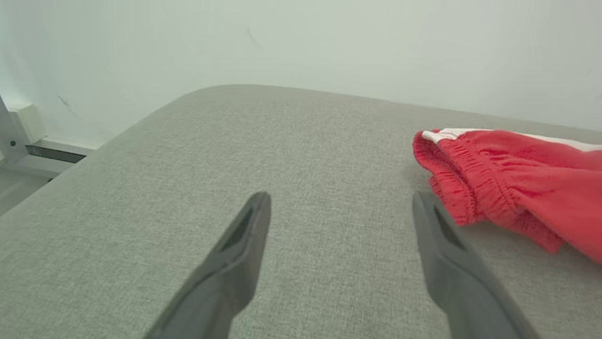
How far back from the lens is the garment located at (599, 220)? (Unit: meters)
Roughly 0.186m

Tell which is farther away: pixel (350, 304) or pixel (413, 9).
Pixel (413, 9)

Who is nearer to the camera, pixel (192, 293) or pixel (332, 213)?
Pixel (192, 293)

